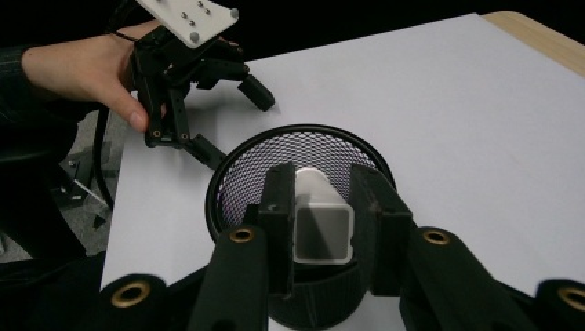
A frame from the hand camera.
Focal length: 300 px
Pick the farther one: point <516, 90> or the tube at <324, 228>. Answer: point <516, 90>
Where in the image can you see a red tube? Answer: This photo doesn't show any red tube.
